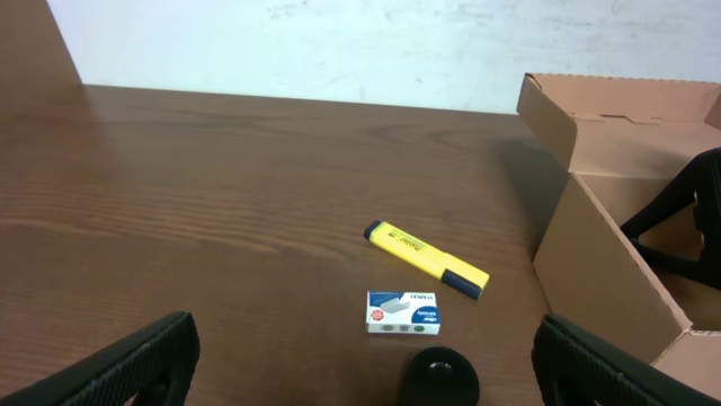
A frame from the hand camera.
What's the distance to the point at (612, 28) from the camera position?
About 50.8 centimetres from the camera.
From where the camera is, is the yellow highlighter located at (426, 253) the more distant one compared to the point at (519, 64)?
no
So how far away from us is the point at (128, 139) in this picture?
Estimated at 49.0 centimetres.
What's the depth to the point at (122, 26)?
I'd estimate 57.4 centimetres.
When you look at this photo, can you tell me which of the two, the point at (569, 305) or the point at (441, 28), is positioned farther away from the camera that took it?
Probably the point at (441, 28).
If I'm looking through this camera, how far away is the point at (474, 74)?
56.7 centimetres, roughly.
